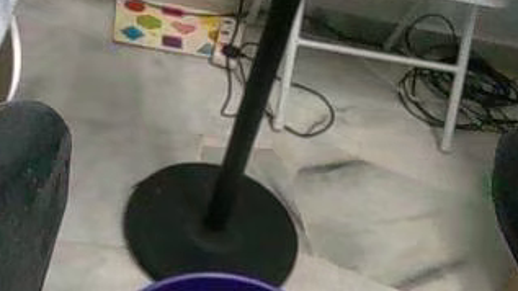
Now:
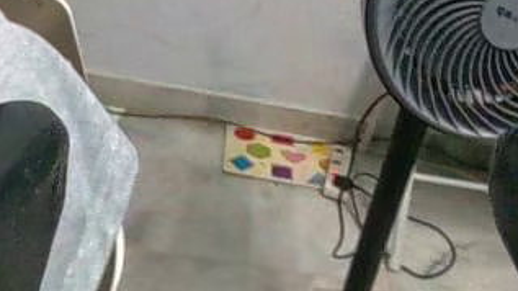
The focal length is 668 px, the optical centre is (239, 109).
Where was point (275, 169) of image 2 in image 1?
[165, 39]
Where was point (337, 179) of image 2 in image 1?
[225, 48]
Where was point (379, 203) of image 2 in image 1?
[264, 50]
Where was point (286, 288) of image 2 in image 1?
[177, 146]
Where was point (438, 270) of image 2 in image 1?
[318, 129]
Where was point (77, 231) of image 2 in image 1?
out of view
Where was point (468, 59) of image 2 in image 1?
out of view
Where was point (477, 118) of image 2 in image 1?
out of view
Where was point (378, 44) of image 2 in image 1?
out of view
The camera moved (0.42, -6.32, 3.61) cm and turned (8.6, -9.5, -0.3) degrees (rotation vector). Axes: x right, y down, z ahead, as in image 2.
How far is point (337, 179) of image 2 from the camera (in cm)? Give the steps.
Match in image 1: (225, 48)
Lens distortion: small
Corrected for the turn = (225, 48) rotated by (-8.6, 9.5, 0.3) degrees = (337, 149)
Shift in y = 149 - 179 = -30 px
Pixels from centre = 149 - 109 = 40 px
Depth = (focal length * move down - pixels from centre * move ahead) / shift = (668 * (-6.32) - 40 * 3.61) / (-30) = (-4221.76 - 144.4) / (-30) = -4366.16 / (-30) = 145.5 cm
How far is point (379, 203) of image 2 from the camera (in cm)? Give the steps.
Match in image 1: (264, 50)
Lens distortion: small
Corrected for the turn = (264, 50) rotated by (-8.6, 9.5, 0.3) degrees = (377, 151)
Shift in y = 151 - 203 = -52 px
Pixels from centre = 151 - 109 = 42 px
Depth = (focal length * move down - pixels from centre * move ahead) / shift = (668 * (-6.32) - 42 * 3.61) / (-52) = (-4221.76 - 151.62) / (-52) = -4373.38 / (-52) = 84.1 cm
